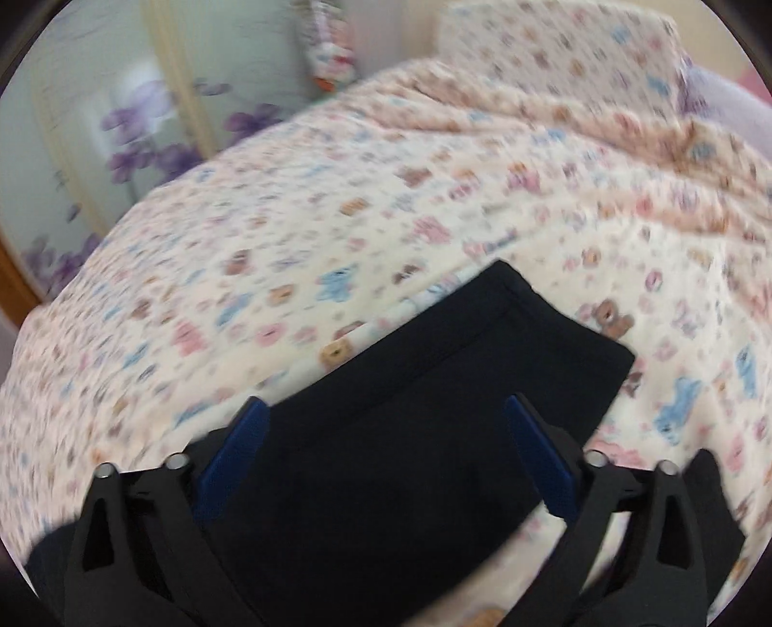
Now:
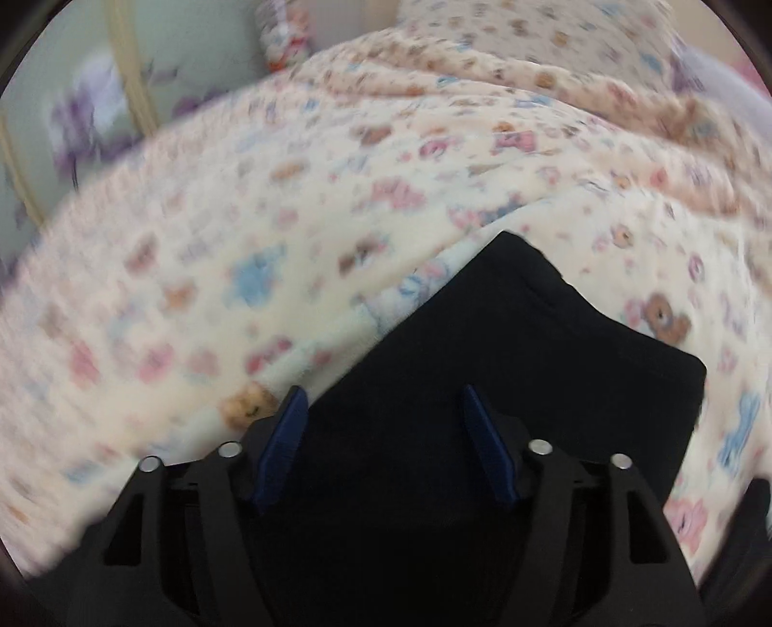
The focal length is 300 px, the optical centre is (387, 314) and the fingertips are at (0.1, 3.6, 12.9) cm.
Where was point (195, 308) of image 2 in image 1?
[296, 301]
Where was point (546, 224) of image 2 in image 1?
[528, 252]
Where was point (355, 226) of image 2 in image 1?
[404, 252]
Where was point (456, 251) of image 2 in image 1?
[466, 271]
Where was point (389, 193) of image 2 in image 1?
[427, 229]
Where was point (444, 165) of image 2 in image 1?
[467, 206]
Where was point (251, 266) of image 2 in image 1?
[334, 276]
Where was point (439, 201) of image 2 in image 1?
[459, 237]
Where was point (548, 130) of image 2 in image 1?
[550, 171]
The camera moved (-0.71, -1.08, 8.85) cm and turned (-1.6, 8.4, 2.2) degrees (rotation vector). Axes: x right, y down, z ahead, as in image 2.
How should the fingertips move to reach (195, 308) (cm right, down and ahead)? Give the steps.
Same point in image 1: (296, 301)
Lens distortion: too large to triangulate
Depth ≈ 13.8 cm
Right of the camera ≈ -10.4 cm
Down from the camera ≈ -0.3 cm
Offset = (right, down, depth) - fingertips = (-10.4, -0.3, 13.8) - (0.1, 3.6, 12.9) = (-10.5, -3.9, 0.9) cm
Between the fingers? no
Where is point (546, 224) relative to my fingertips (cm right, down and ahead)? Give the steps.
Same point in image 1: (528, 252)
Lens distortion: large, but it mostly cancels out here
Corrected for the turn = (528, 252) rotated by (1.6, -8.4, -2.2) degrees = (476, 243)
Parallax in x = 476 - 546 = -70 px
Pixels from centre = 476 - 387 = 89 px
Depth = (focal length · move right - pixels from centre · move ahead) / parallax = (300 · (-0.71) - 89 · 8.85) / (-70) = (-213 - 787.65) / (-70) = -1000.65 / (-70) = 14.3 cm
Right of the camera ≈ 8.7 cm
Down from the camera ≈ -5.0 cm
Offset = (right, down, depth) - fingertips = (8.7, -5.0, 14.3) - (0.1, 3.6, 12.9) = (8.6, -8.6, 1.4) cm
Between the fingers? no
